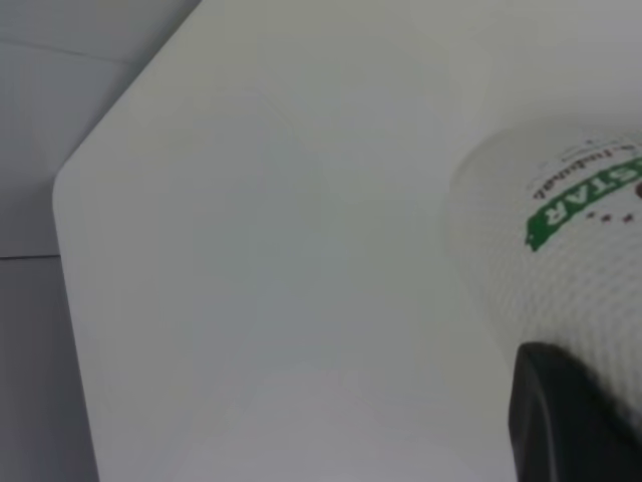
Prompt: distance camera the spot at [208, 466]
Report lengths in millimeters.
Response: approximately 427 mm

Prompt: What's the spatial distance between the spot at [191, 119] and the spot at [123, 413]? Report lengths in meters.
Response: approximately 0.258 m

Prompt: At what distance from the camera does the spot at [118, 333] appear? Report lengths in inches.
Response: approximately 20.3 in

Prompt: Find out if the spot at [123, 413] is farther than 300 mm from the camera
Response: yes

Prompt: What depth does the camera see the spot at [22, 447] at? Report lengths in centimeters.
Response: approximately 61.7 cm

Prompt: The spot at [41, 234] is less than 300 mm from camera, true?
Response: no

